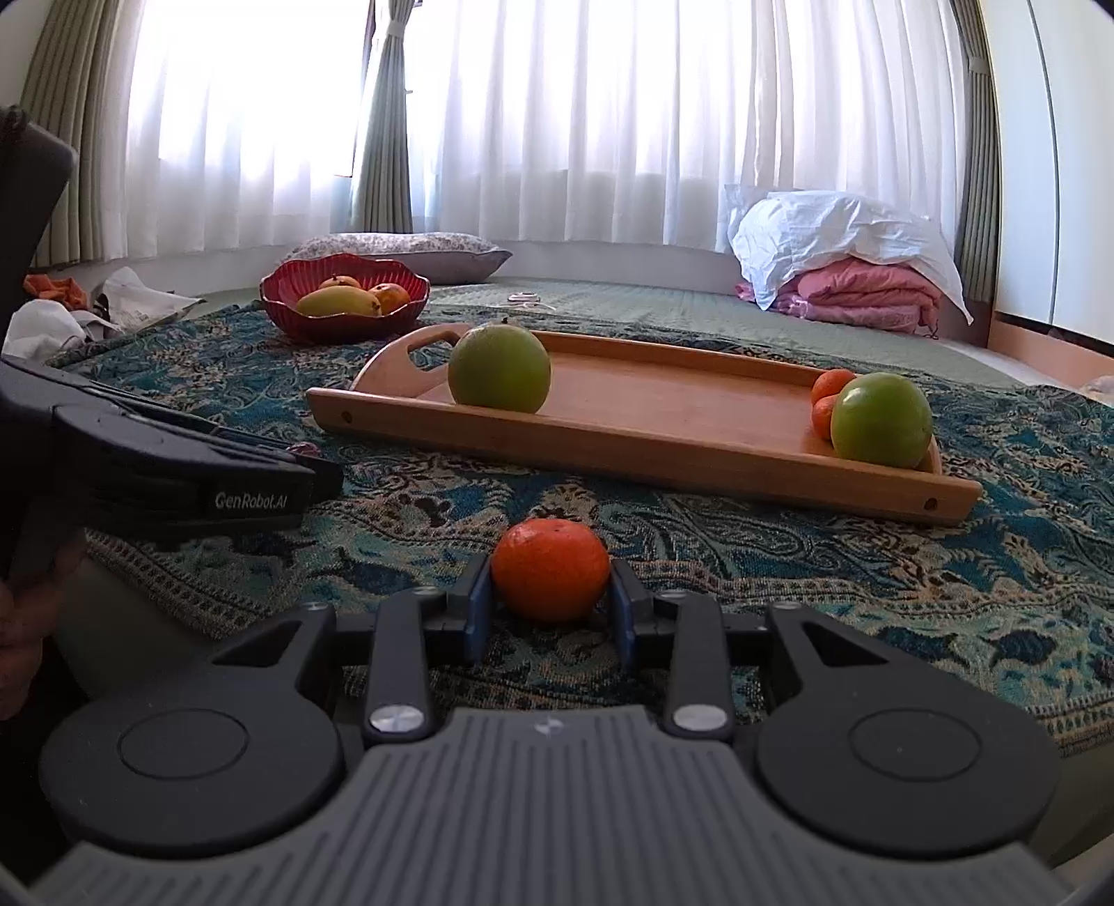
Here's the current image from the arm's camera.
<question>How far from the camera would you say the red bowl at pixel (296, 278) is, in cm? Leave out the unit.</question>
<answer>61.1</answer>
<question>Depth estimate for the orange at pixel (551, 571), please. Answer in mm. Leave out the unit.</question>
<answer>123</answer>
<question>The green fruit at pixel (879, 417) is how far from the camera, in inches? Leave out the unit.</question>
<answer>8.6</answer>
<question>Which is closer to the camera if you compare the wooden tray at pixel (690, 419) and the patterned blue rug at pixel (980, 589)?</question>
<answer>patterned blue rug</answer>
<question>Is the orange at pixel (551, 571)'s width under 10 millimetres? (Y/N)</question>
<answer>N</answer>
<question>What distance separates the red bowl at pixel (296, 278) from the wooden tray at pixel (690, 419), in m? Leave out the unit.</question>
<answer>0.559</answer>
